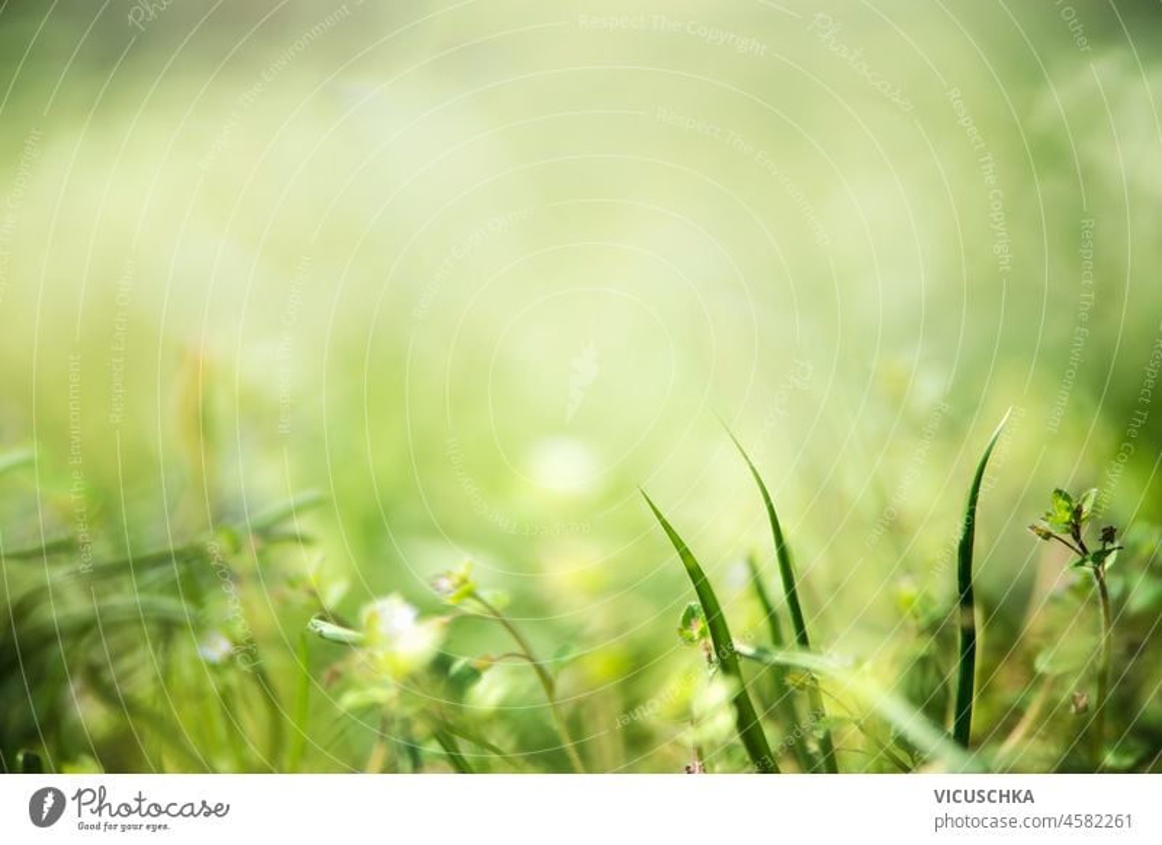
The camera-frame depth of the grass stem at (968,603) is 14.1 inches.
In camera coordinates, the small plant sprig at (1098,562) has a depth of 13.9 inches.
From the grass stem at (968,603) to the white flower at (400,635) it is 4.8 inches.
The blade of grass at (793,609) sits 13.8 inches from the camera.
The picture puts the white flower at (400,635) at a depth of 14.2 inches.
